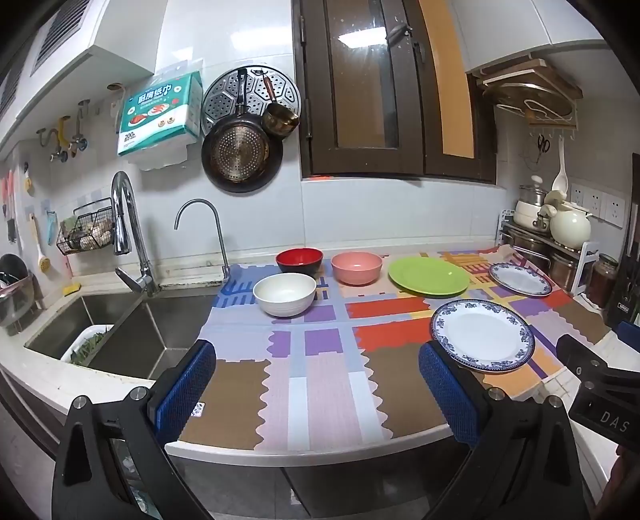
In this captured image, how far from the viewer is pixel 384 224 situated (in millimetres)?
727

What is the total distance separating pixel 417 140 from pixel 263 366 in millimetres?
682

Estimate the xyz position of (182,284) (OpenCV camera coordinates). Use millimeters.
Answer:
(-421, 38, 687)

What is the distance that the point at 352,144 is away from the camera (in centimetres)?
67.8

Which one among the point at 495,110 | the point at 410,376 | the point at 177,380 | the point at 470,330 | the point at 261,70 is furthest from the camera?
the point at 495,110

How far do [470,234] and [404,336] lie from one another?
58.8 centimetres

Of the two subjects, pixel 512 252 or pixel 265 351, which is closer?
pixel 265 351

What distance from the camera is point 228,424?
26.0 centimetres

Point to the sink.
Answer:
(115, 315)

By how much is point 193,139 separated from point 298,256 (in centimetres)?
43.7

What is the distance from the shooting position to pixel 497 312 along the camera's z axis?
0.416 meters

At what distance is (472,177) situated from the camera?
74.1 cm

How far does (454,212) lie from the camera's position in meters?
0.725

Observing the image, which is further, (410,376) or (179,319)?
(179,319)

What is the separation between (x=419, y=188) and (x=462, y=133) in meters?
0.329

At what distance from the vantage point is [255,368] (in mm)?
360

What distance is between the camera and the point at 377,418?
0.265 metres

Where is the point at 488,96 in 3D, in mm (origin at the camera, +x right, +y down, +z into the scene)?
(590, -604, 523)
